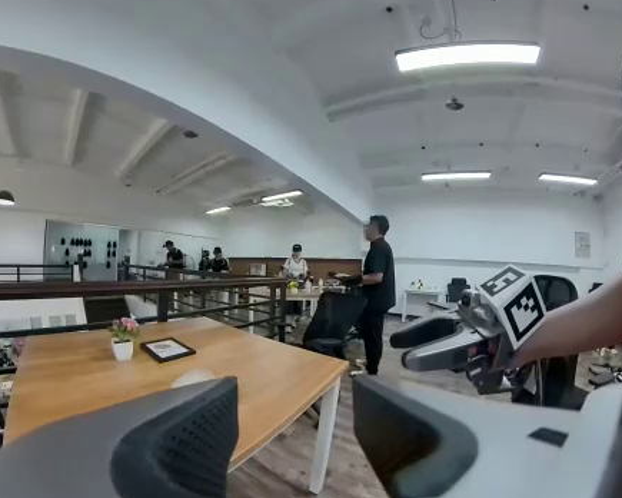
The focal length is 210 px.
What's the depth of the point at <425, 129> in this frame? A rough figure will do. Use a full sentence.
The distance from the camera to the point at <425, 129> is 10 feet.
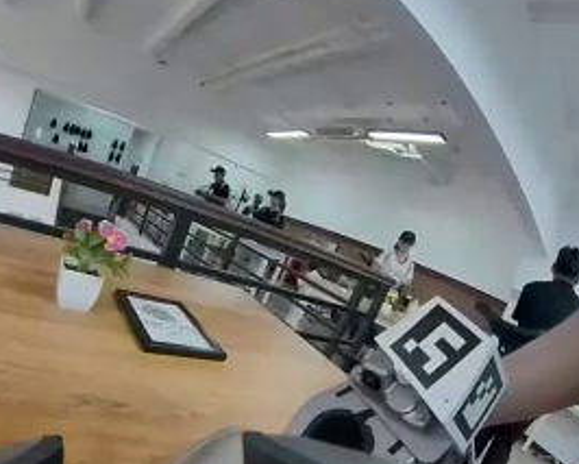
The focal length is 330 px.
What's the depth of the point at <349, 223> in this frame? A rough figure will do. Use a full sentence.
The distance from the camera to the point at <349, 223> is 18 feet.
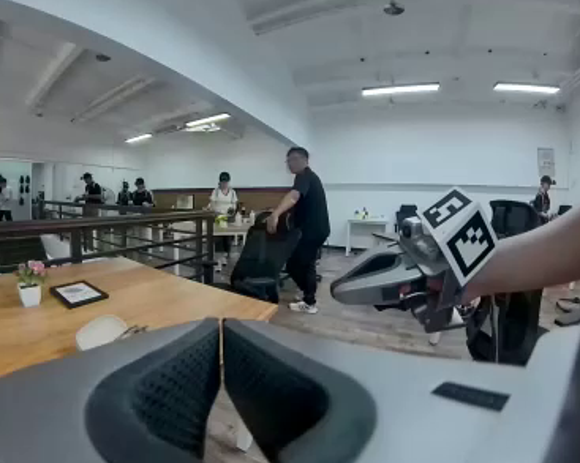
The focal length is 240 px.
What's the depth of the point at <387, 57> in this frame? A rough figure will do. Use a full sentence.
The distance from the camera to the point at <387, 57> is 11 feet.
